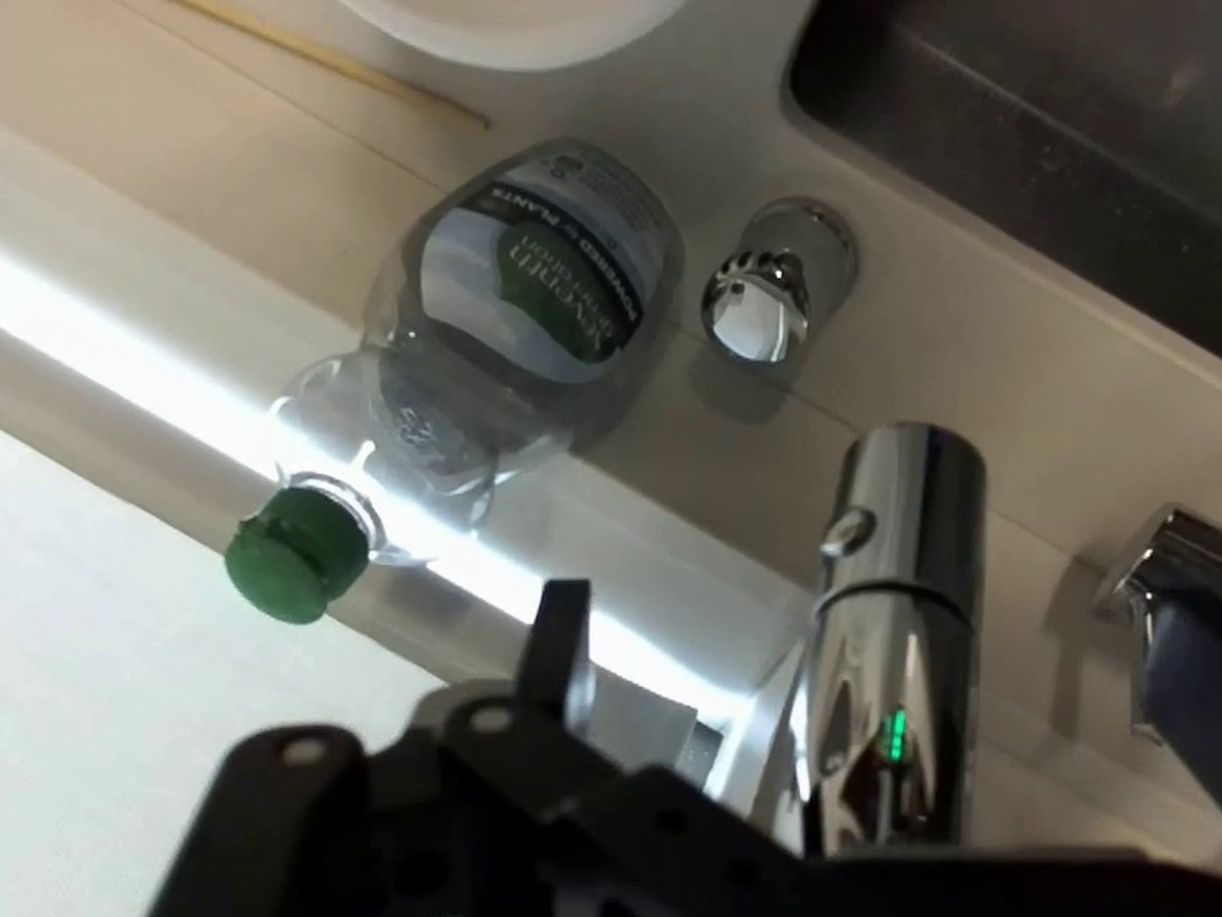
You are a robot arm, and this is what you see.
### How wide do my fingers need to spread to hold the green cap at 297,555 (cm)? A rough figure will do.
3 cm

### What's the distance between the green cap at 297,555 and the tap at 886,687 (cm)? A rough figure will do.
16 cm

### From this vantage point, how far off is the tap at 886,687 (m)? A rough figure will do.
0.16 m

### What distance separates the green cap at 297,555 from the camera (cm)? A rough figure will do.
25 cm

